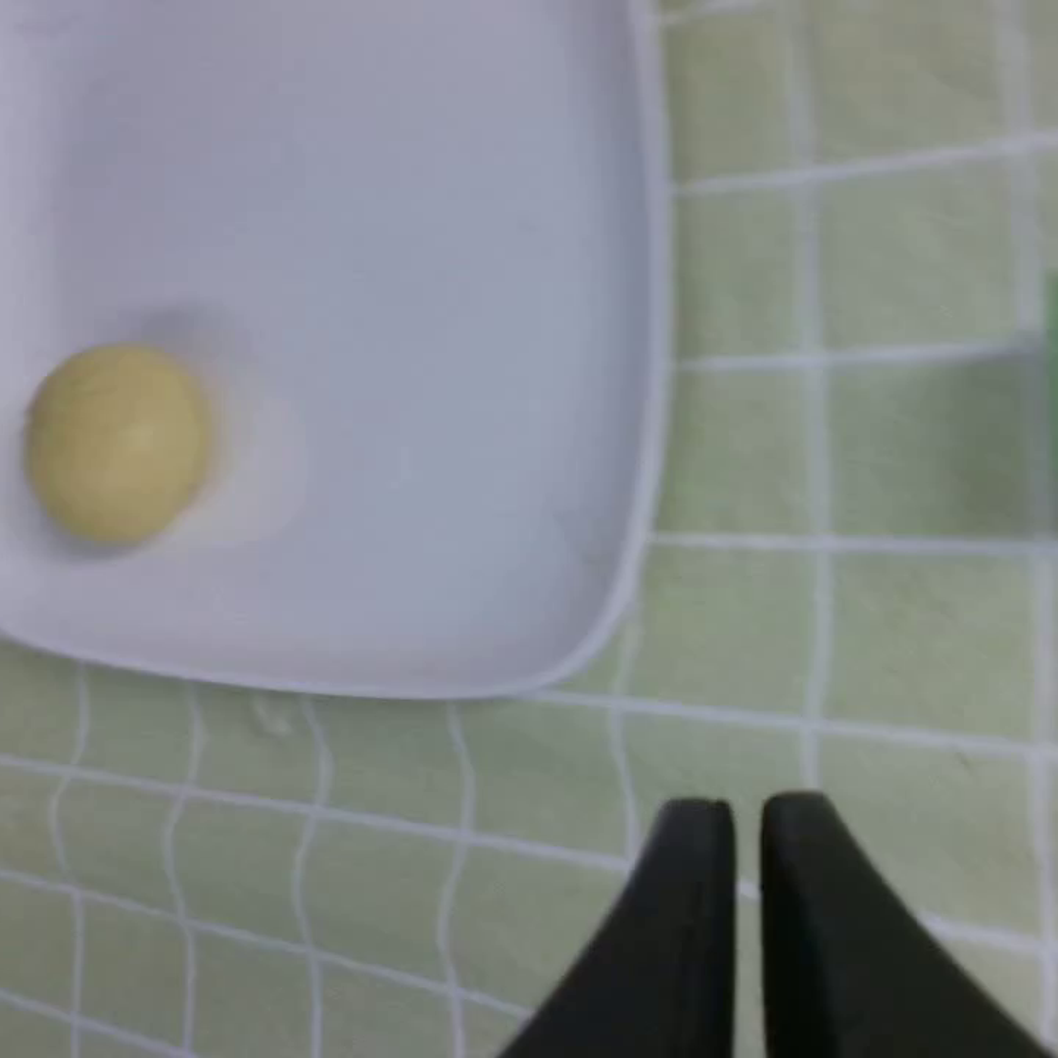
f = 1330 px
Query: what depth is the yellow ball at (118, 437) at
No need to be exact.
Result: Approx. 35 cm
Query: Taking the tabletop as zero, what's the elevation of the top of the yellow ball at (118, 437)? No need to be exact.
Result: Approx. 4 cm
